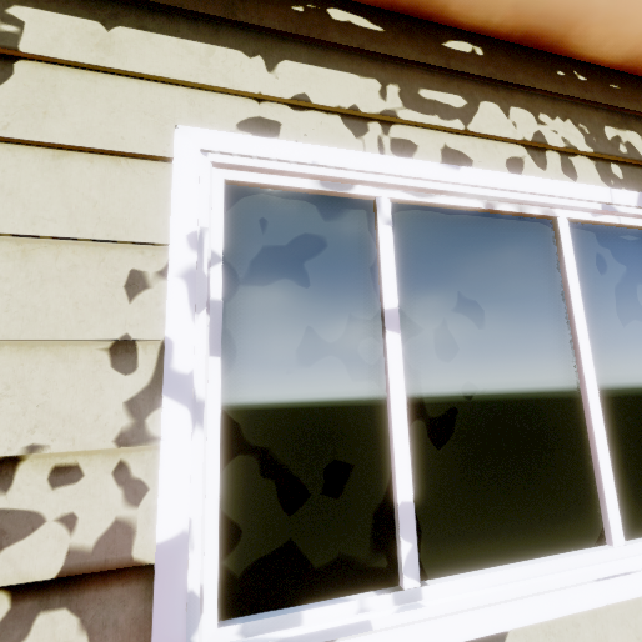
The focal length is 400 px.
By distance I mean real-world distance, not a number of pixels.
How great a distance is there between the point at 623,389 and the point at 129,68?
1918 millimetres

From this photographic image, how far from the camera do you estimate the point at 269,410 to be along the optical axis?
43.1 inches

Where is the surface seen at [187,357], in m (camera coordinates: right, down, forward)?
(-0.33, 0.09, 1.01)

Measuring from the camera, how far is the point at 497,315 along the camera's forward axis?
4.40 ft

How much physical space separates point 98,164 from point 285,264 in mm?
548

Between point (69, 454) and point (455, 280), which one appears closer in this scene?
point (69, 454)

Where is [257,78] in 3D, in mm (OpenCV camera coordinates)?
(-190, -745, 1223)

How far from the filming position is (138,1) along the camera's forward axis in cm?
118

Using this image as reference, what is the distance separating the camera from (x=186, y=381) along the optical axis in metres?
1.00

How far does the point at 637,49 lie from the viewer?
1.59 metres

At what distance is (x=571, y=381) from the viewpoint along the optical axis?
1.36 m

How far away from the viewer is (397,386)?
46.2 inches

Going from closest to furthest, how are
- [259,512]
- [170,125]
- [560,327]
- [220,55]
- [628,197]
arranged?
[259,512]
[170,125]
[220,55]
[560,327]
[628,197]

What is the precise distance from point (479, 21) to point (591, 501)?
69.3 inches

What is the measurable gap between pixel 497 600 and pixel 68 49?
190 centimetres

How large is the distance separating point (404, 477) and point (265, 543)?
0.41 metres

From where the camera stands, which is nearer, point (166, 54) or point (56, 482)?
point (56, 482)

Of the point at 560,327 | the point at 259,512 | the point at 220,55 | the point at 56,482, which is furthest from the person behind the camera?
the point at 560,327

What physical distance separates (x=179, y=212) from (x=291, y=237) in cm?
32

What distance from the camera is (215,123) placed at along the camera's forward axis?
45.8 inches

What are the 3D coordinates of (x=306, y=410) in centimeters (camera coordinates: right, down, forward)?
(-4, 25, 112)

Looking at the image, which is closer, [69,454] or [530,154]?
[69,454]

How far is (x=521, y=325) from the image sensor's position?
1.36 m
